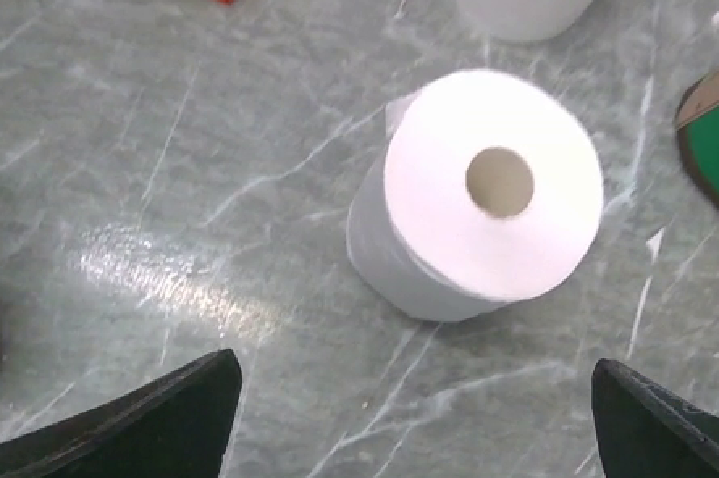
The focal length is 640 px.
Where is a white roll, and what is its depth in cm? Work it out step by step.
Position in the image: (477, 215)
Opposite edges: (385, 157), (582, 257)
Size in pixels = sqrt((582 - 385)^2 + (257 - 157)^2) = 221 px
Physical size: about 10.5 cm
Distance from the camera = focal length * physical size / size in pixels = 640 * 10.5 / 221 = 30.4 cm
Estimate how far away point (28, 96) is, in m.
0.335
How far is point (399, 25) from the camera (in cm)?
40.6
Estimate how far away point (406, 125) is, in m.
0.288
